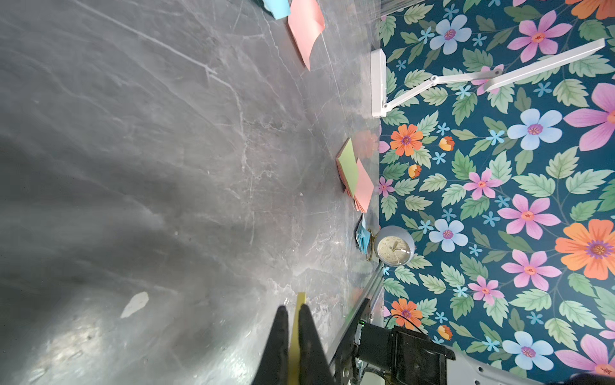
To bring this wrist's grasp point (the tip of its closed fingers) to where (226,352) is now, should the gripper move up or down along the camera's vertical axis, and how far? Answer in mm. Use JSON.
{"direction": "down", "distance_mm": 61}

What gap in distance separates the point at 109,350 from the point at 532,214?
781 millimetres

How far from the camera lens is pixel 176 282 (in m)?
0.13

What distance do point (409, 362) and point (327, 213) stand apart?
260 millimetres

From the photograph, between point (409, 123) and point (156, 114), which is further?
point (409, 123)

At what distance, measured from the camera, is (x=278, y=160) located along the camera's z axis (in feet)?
0.70

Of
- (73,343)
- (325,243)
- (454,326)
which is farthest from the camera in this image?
(454,326)

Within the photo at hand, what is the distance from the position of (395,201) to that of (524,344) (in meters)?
0.45

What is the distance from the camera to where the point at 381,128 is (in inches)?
26.97

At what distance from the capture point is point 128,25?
0.11 meters

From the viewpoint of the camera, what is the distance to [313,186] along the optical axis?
27.8 centimetres

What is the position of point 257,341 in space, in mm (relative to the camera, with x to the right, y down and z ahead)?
(-36, 123, 191)

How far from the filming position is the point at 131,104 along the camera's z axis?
0.11 metres

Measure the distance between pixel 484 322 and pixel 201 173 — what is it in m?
0.80

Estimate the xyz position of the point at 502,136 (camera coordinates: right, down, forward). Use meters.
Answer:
(0.514, -0.134, 0.537)

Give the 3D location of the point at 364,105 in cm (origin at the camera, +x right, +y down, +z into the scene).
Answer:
(15.1, -18.6, 48.1)

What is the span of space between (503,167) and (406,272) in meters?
0.37

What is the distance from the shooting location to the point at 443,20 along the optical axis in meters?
0.58

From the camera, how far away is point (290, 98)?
231mm

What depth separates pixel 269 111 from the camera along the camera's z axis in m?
0.20

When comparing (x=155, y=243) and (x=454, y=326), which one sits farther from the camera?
(x=454, y=326)

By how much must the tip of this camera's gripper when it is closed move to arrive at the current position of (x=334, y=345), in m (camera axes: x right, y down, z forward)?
(0.060, 0.179, 0.252)

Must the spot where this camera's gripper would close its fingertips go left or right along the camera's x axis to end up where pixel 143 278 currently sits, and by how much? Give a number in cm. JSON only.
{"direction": "left", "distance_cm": 8.2}

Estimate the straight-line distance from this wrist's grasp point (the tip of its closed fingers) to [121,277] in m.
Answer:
0.09

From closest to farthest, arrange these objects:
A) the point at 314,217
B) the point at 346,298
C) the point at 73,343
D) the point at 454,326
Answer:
1. the point at 73,343
2. the point at 314,217
3. the point at 346,298
4. the point at 454,326

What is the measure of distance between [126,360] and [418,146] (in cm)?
72.1

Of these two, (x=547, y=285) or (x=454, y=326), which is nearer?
(x=547, y=285)
